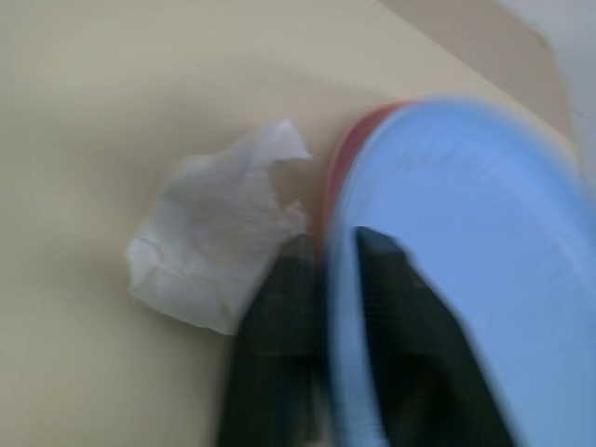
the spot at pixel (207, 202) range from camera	13.1cm
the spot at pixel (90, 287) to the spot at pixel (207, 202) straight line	4.9cm
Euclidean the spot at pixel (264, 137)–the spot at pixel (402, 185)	5.7cm
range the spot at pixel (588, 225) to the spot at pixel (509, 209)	5.2cm
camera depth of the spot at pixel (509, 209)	17.9cm
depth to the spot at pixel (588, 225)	19.2cm
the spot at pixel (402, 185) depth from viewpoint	14.3cm
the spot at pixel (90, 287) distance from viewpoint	12.5cm
